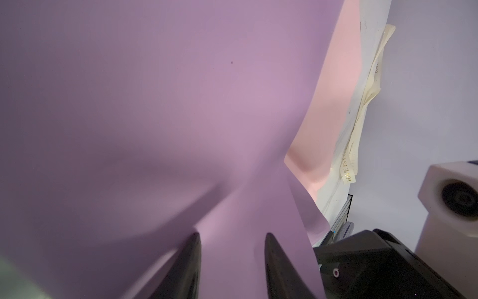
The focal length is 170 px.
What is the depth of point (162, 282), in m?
0.063
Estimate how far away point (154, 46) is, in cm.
6.2
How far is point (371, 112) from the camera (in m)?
0.521
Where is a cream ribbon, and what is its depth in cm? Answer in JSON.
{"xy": [349, 170], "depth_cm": 38.8}
